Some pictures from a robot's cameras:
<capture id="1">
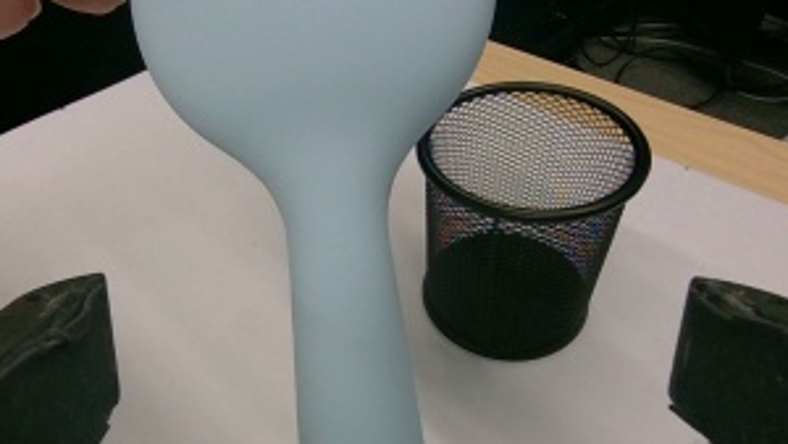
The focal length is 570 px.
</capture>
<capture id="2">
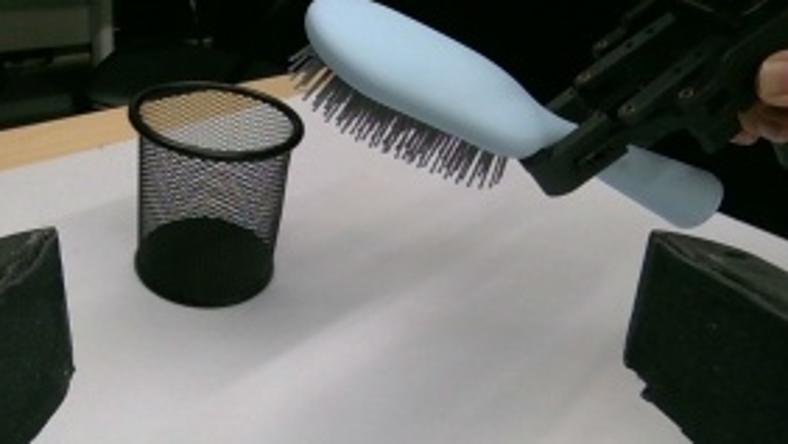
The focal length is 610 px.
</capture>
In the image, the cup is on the left.
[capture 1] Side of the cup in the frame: right.
